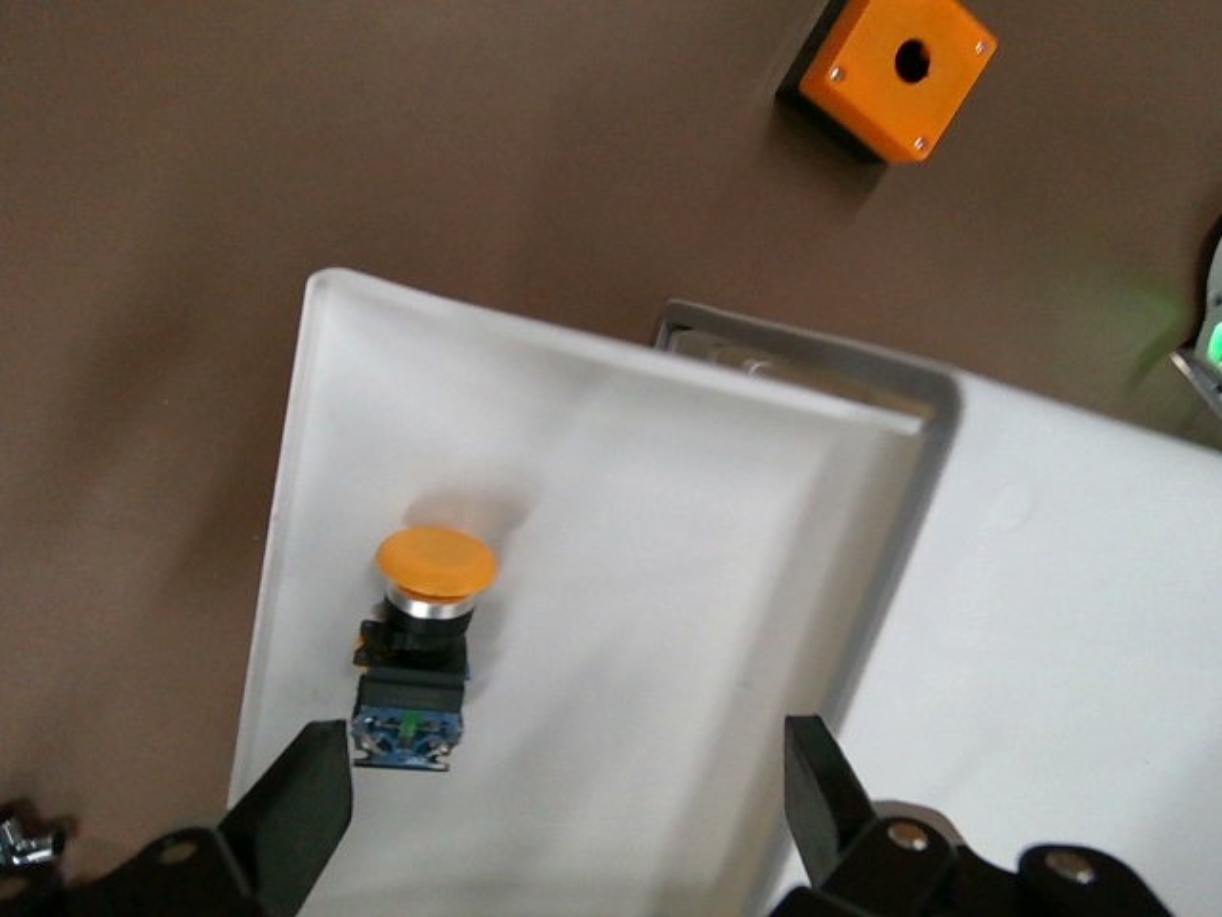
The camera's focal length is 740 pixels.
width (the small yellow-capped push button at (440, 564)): 3.8 centimetres
